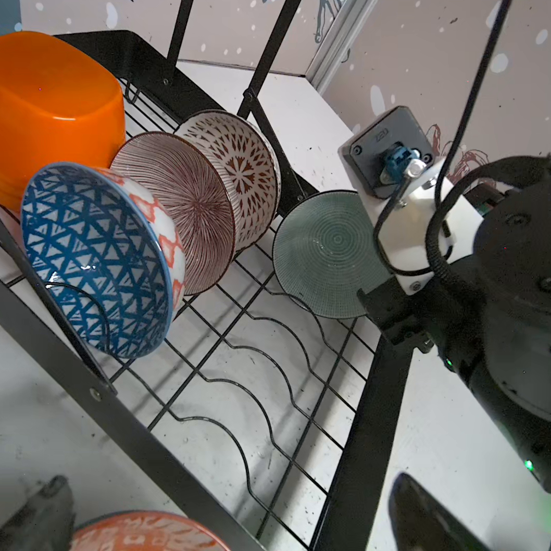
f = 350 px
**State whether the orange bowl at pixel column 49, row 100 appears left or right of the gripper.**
To center on the orange bowl at pixel column 49, row 100, the arm must translate left.

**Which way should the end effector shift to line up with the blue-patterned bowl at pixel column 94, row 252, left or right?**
To line up with the blue-patterned bowl at pixel column 94, row 252, the gripper must shift left.

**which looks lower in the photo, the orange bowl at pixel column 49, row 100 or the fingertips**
In the photo, the fingertips appear lower than the orange bowl at pixel column 49, row 100.

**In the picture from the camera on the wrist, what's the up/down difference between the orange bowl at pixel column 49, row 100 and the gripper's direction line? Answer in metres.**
On the wrist cam picture, the orange bowl at pixel column 49, row 100 is away from where the fingers aim, vertically, by 0.088 meters up.

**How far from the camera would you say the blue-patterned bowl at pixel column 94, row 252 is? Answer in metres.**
The image puts the blue-patterned bowl at pixel column 94, row 252 at a depth of 0.246 meters.

